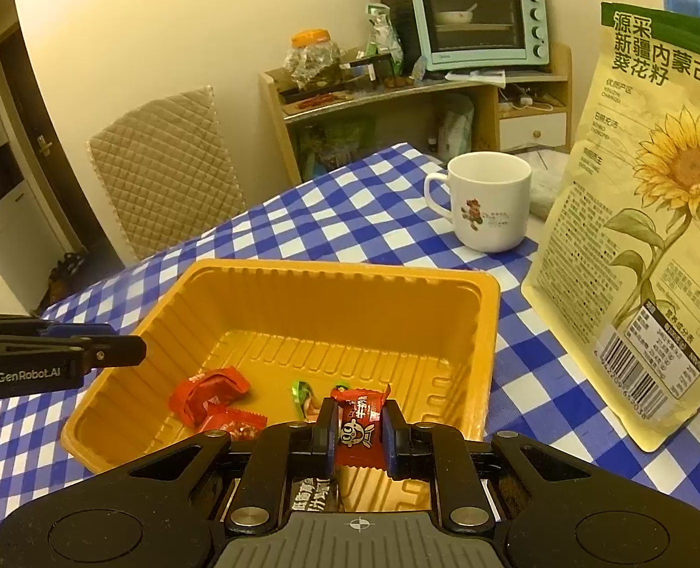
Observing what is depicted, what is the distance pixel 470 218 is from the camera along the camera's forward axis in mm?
342

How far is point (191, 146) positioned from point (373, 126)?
632 millimetres

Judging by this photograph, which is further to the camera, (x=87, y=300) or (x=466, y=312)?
(x=87, y=300)

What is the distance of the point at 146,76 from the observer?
951 mm

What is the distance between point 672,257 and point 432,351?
0.186 meters

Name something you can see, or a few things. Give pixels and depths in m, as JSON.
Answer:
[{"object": "orange plastic tray", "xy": [335, 268], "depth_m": 0.283}, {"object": "green-wrapped candy", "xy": [303, 393], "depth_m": 0.253}, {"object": "white mug", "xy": [490, 203], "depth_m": 0.320}, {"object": "tall sunflower-seed bag", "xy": [661, 198], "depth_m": 0.164}]

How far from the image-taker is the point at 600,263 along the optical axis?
216 mm

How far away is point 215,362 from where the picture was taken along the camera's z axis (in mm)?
324

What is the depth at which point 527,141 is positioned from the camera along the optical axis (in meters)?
1.006

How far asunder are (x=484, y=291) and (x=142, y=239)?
1.155 m

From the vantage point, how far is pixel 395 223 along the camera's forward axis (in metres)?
0.429

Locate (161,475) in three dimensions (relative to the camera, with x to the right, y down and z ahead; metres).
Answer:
(-0.044, 0.042, 0.069)

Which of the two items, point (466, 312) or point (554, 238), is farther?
point (554, 238)

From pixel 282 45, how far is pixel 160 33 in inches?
16.07

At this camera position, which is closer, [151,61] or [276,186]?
[151,61]

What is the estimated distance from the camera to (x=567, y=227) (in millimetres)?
251

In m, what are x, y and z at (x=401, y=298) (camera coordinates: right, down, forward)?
(0.037, 0.010, 0.266)

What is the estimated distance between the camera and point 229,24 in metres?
0.940
